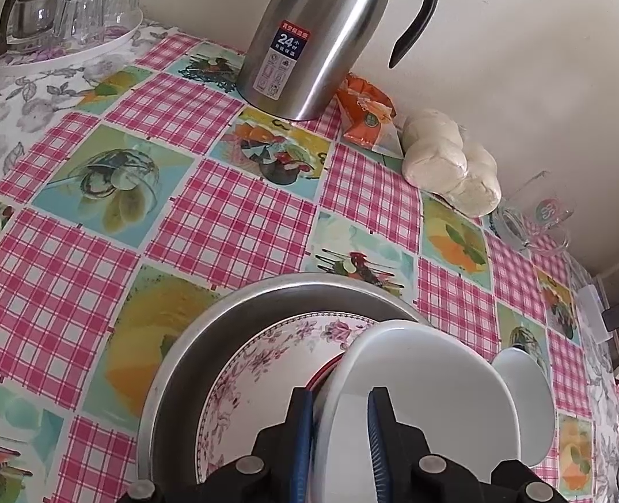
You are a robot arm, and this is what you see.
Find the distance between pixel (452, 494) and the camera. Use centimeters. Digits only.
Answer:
6
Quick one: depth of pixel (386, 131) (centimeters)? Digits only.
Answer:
43
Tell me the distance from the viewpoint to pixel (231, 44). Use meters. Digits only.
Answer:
0.49
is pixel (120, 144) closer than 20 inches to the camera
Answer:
Yep.
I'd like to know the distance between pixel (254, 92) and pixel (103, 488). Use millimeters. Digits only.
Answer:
419
